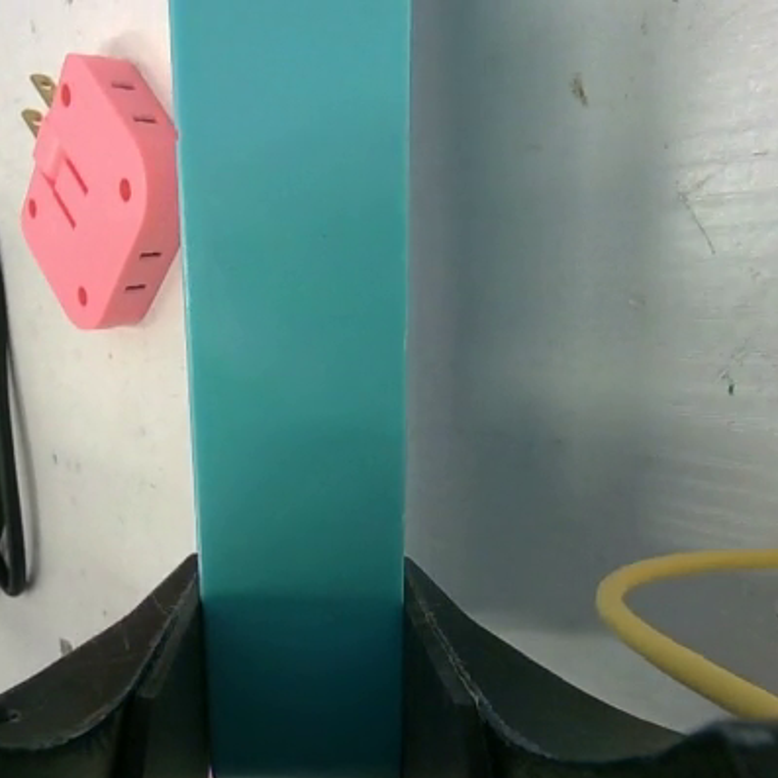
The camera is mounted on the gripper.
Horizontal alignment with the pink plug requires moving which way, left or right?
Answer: My answer: left.
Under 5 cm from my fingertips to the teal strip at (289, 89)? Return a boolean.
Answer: false
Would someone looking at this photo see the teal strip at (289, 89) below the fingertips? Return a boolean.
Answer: False.
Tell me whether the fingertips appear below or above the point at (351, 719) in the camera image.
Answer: In the camera image, the fingertips are above the point at (351, 719).
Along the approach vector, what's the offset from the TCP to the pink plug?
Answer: Around 10.7 cm forward.
